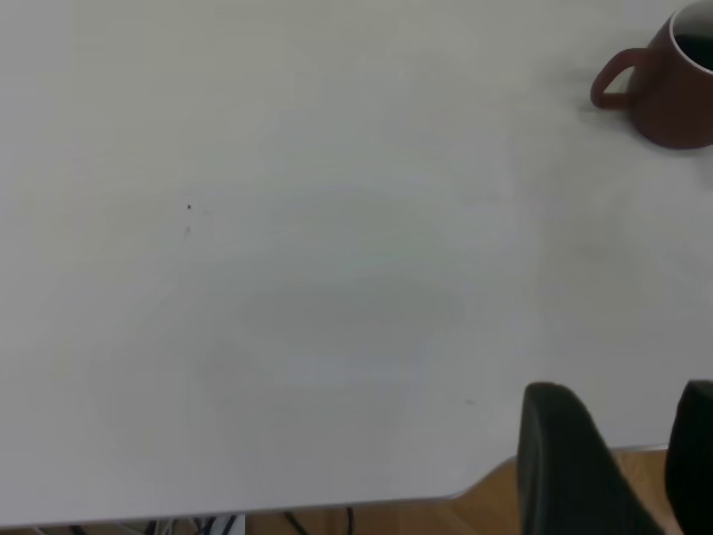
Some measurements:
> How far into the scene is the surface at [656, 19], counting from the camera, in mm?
631 mm
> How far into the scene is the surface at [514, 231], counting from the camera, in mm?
533 mm
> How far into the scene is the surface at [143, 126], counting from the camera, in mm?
571 mm
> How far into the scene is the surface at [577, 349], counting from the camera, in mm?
492 mm
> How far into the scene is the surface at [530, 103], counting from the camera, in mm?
587 mm
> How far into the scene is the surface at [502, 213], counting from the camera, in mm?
540 mm
